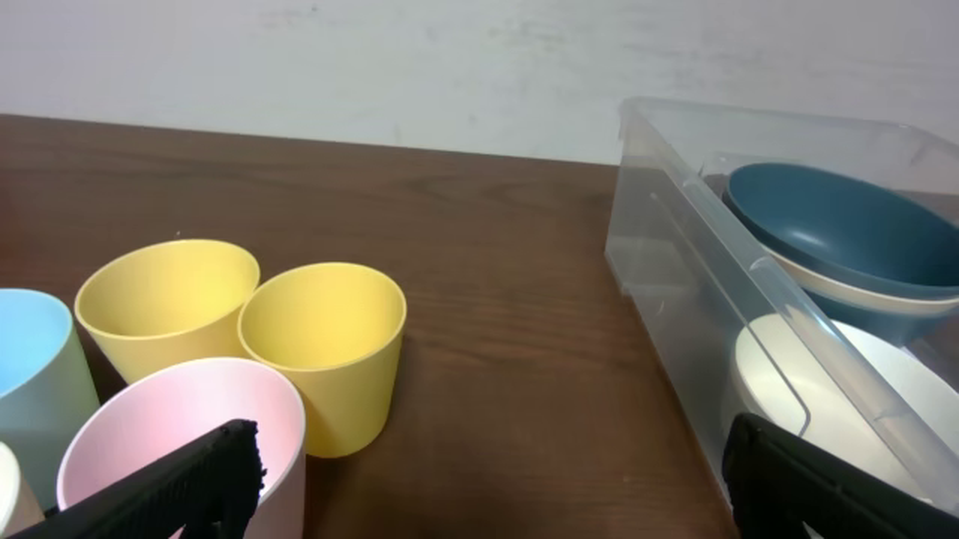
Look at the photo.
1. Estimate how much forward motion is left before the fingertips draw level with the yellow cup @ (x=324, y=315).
about 6.5 in
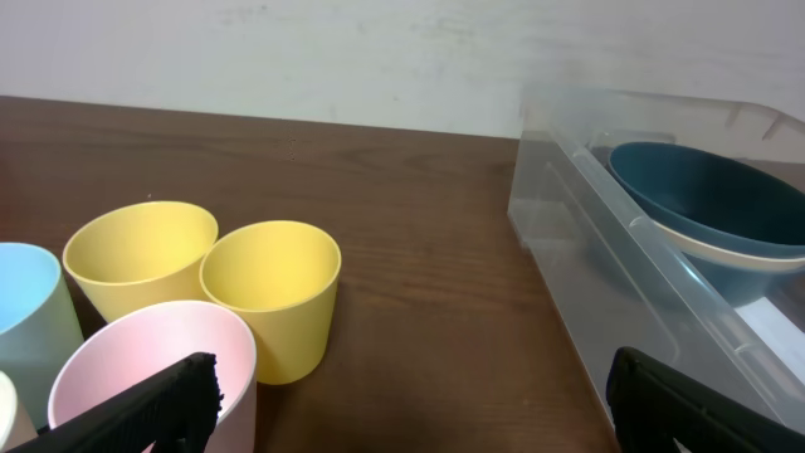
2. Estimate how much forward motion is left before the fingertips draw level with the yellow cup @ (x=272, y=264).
about 6.5 in
